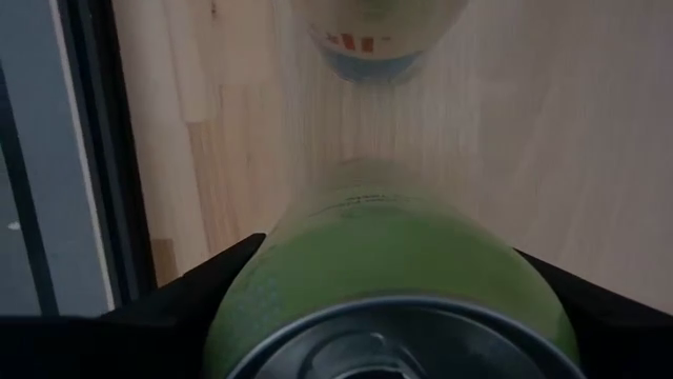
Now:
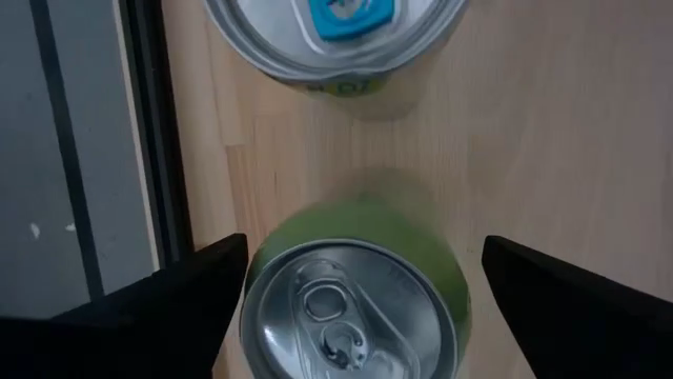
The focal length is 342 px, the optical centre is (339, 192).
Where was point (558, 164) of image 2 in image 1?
[583, 138]
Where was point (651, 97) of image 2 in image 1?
out of view
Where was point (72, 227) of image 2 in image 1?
[15, 226]
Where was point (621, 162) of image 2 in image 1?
[654, 135]
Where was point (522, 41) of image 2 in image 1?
out of view
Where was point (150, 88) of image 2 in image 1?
[91, 50]
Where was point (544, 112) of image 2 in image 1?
[568, 76]
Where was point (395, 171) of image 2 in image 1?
[395, 146]
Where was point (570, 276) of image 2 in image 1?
on the gripper
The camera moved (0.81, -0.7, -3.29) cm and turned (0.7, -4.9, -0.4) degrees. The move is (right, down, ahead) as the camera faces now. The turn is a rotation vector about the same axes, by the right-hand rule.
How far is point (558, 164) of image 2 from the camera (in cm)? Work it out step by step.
In image 1: (583, 138)
Lens distortion: small
Corrected for the turn = (583, 138) rotated by (-0.7, 4.9, 0.4) degrees = (630, 141)
Shift in x = 630 - 558 = 72 px
Pixels from centre = 630 - 339 = 291 px
Depth = (focal length * move right - pixels from centre * move ahead) / shift = (342 * 0.81 - 291 * (-3.29)) / 72 = (277.02 - (-957.39)) / 72 = 1234.41 / 72 = 17.1 cm
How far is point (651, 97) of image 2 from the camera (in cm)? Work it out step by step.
In image 1: out of view, so can't triangulate
Depth by eye ≈ 16.0 cm
